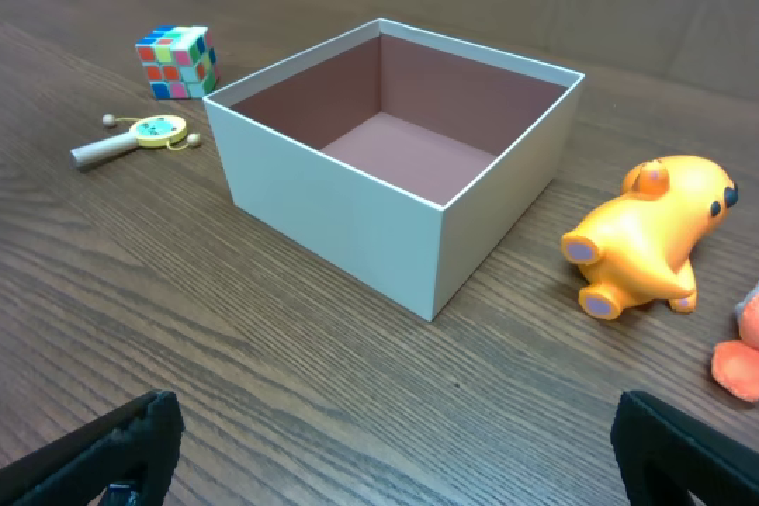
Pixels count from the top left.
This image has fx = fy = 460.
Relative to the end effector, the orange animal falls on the right.
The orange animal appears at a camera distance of twenty-five centimetres.
